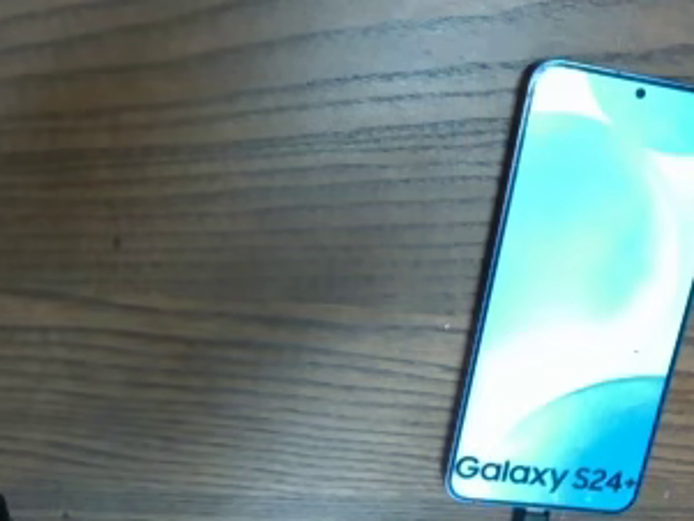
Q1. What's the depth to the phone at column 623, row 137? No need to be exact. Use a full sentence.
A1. From the viewpoint of this photo, the phone at column 623, row 137 is 25 cm away.

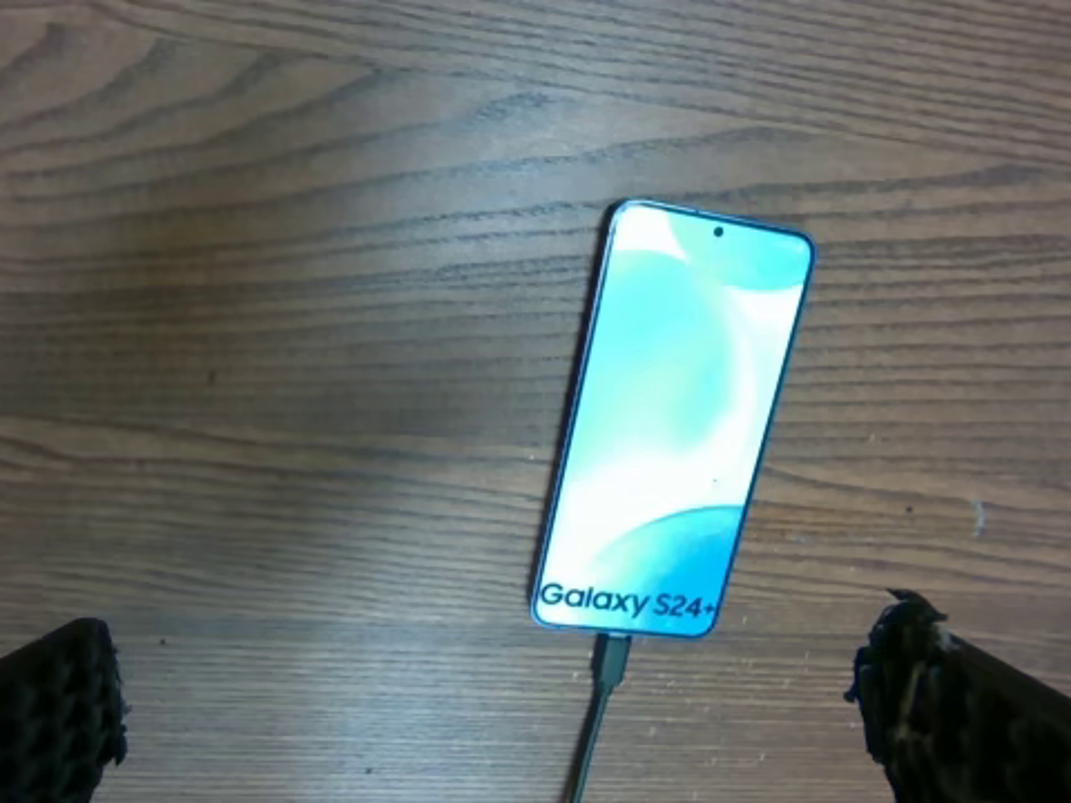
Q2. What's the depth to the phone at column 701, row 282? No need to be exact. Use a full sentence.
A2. From the viewpoint of this photo, the phone at column 701, row 282 is 25 cm away.

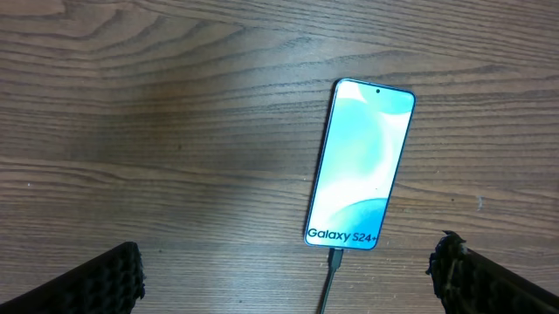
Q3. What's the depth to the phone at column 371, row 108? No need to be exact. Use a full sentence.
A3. From the viewpoint of this photo, the phone at column 371, row 108 is 25 cm away.

